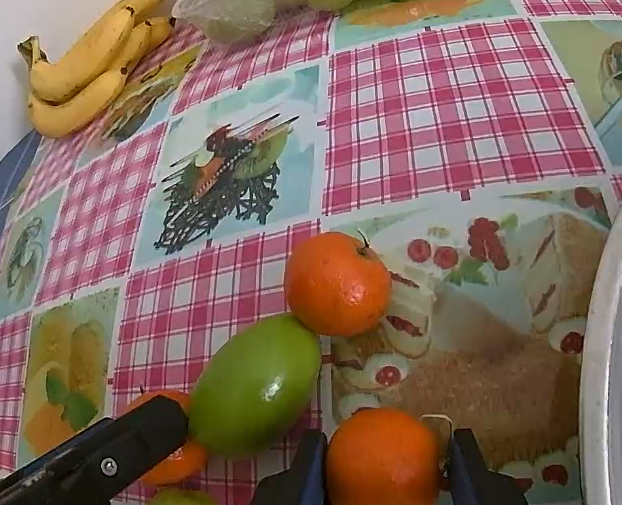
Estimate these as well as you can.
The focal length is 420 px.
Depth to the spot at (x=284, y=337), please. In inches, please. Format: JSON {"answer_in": 5.2}
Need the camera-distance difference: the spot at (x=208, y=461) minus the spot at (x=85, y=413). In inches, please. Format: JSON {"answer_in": -1.8}
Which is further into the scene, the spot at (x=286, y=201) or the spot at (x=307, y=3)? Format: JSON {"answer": "spot at (x=307, y=3)"}
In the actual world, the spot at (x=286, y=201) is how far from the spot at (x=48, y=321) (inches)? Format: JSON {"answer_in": 7.7}
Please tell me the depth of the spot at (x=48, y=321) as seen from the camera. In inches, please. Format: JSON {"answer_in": 9.9}
